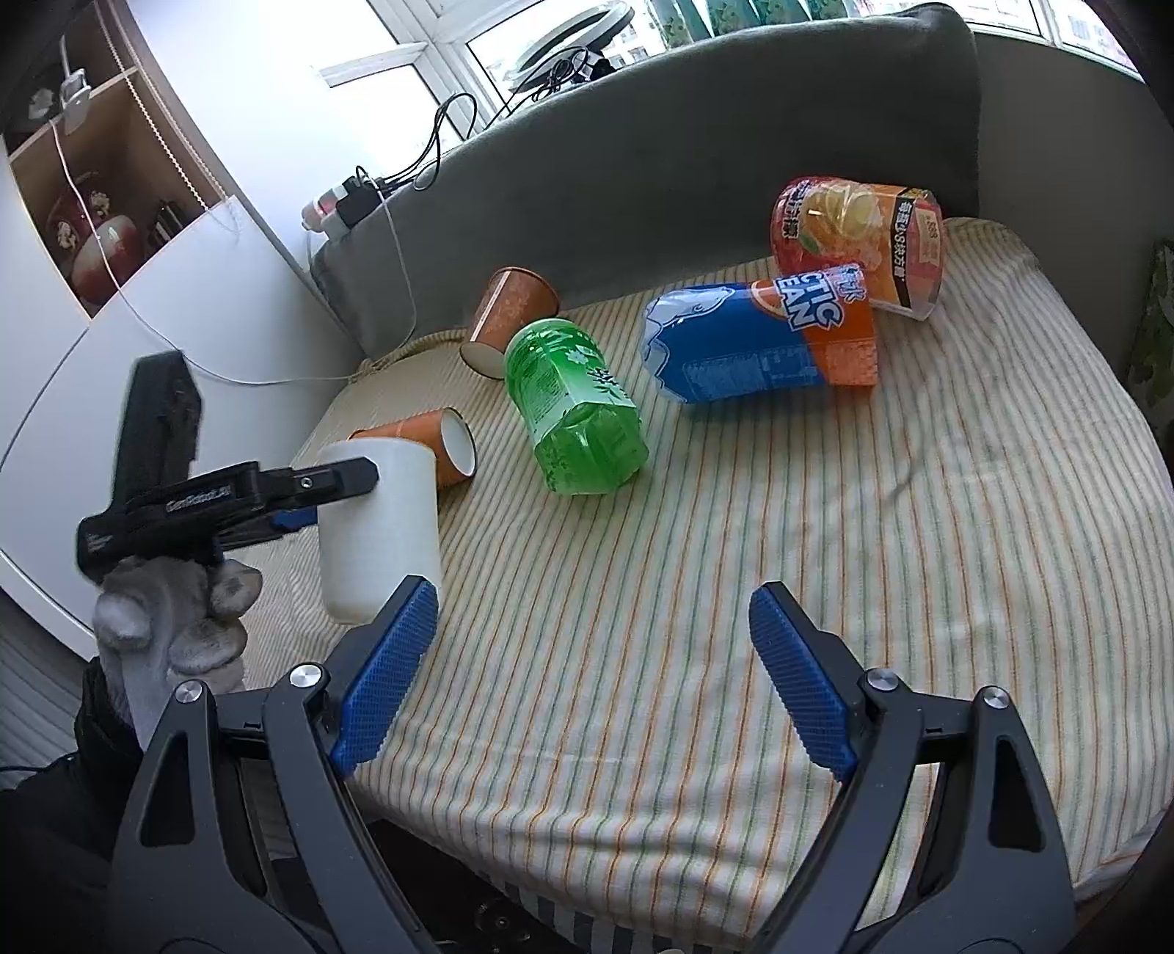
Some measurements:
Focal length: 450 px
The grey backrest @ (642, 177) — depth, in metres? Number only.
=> 0.36
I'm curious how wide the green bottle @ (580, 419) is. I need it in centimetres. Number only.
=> 5
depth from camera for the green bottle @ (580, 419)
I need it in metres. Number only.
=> 0.22
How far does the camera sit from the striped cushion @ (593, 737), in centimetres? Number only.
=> 16
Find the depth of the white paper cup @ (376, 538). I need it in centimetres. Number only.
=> 21
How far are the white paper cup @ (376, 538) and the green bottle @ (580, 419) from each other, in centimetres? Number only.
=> 12
